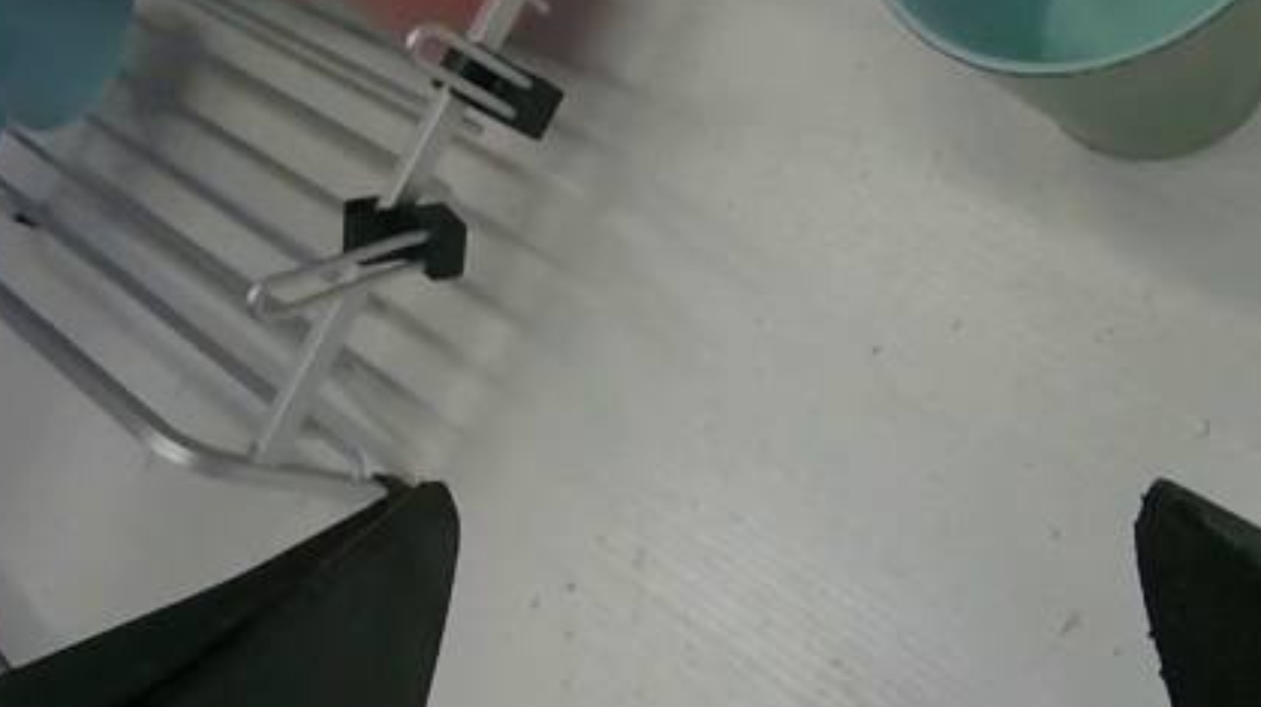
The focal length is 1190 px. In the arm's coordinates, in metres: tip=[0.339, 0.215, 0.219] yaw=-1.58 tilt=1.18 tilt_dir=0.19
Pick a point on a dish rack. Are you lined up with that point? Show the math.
Dish rack: at (404, 230)
Spot straight below the gripper: (1117, 574)
Error right in the picture ≈ -0.203 m
Error up in the picture ≈ 0.109 m
Picture right, in the arm's axes = (cos(yaw), sin(yaw)) = (cos(-1.58), sin(-1.58)) = (-0.009, -1.000)
Picture up, in the arm's axes = (-sin(yaw), cos(yaw)) = (1.000, -0.009)
Move = error right × picture right + error up × picture up = -0.203 × (-0.009, -1.000) + 0.109 × (1.000, -0.009) = (0.111, 0.202) m
New position = tip + move = (0.339, 0.215) + (0.111, 0.202) = (0.450, 0.417) m
Distance to move = √(0.111² + 0.202²) = 0.230 m
Lined up (within 0.02 m)? 0.230 ≥ 0.02, so no
